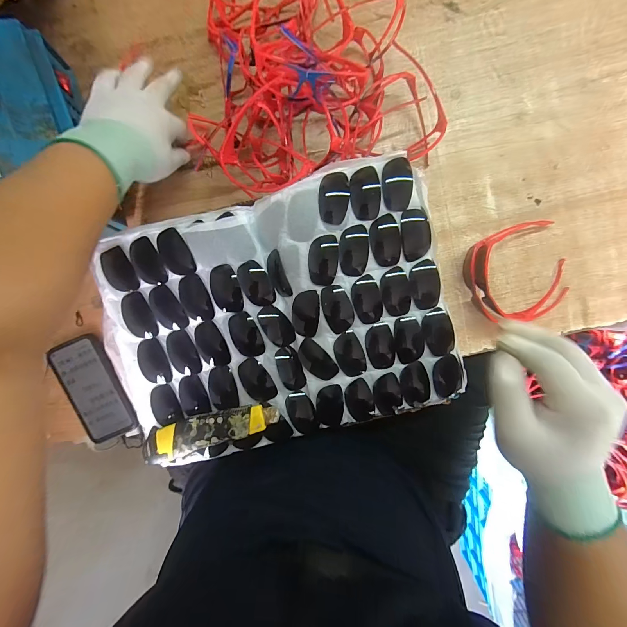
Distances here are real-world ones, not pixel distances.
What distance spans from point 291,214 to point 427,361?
0.229 metres

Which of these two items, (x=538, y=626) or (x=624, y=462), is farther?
(x=624, y=462)

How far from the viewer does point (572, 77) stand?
16.82 inches

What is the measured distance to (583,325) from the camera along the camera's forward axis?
463 millimetres

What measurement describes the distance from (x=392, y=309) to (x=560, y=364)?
0.179 meters

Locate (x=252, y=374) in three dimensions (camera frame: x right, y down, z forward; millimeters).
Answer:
(-78, 78, 392)

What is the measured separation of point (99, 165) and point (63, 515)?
0.805 metres

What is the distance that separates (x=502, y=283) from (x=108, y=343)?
0.553m

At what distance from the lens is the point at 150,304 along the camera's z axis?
0.358 m

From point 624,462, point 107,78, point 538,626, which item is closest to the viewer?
point 538,626

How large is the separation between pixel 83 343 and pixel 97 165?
0.984ft

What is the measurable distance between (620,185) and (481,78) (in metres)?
0.252

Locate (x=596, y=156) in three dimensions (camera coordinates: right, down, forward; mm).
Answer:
(403, -224, 437)

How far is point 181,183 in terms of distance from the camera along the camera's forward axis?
0.453 meters

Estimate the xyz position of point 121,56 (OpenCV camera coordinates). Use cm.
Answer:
(-27.7, -37.1, 44.2)

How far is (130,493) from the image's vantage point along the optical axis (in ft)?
2.672

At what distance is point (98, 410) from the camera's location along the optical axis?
1.580 feet

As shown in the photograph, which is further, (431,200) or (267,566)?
(431,200)

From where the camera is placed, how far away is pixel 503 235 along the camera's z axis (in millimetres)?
412

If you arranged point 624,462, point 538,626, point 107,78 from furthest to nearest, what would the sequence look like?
point 624,462
point 107,78
point 538,626

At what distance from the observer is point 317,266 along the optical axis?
1.191 feet

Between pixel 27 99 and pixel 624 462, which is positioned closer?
pixel 27 99

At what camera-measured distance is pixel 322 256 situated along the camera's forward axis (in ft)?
1.191
